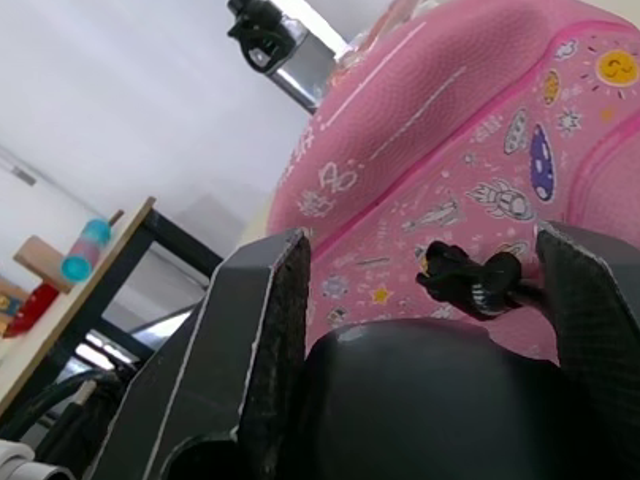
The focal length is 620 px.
Euclidean distance the surface at column 317, row 15 to the surface at column 357, row 289 = 30.4 inches
Euclidean distance the surface at column 331, row 163 to the surface at column 316, row 203 = 0.7 inches
Euclidean distance the surface at column 330, row 461 to the surface at column 598, row 86 = 5.0 inches
